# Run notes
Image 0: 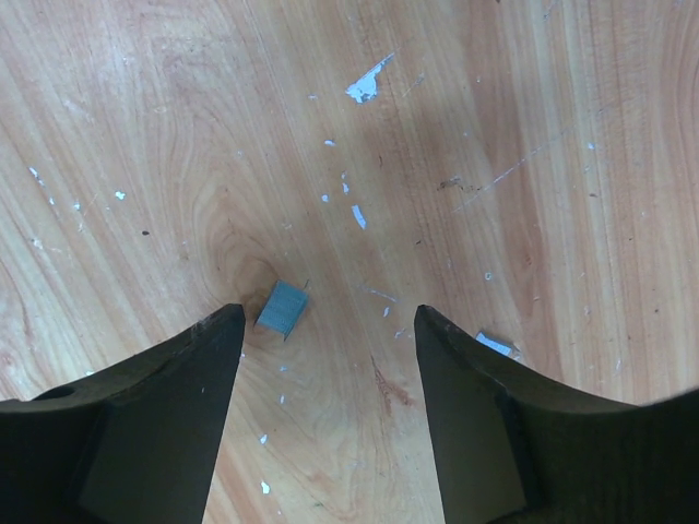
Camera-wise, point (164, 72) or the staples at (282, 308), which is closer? Point (164, 72).
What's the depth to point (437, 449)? 11.7 centimeters.
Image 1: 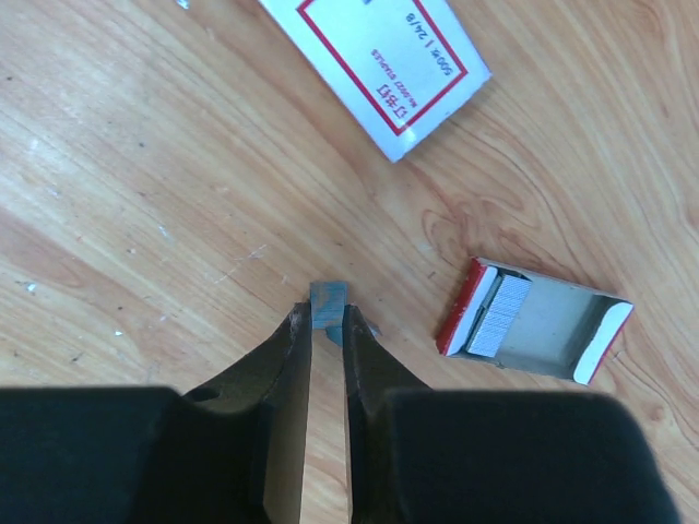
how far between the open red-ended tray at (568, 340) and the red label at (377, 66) 13.4 centimeters.
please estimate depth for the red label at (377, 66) 11.5 centimeters.
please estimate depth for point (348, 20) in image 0 12.6 centimeters.
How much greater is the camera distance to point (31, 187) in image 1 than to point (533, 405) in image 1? 9.1 centimeters.
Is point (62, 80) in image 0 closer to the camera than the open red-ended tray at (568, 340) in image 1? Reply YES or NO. YES.
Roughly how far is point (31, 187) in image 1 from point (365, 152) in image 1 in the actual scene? 10.1 centimeters.
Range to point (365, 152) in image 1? 13.7 centimeters.
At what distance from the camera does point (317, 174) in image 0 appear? 14.1 centimeters.
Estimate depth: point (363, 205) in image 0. 14.6 centimeters.
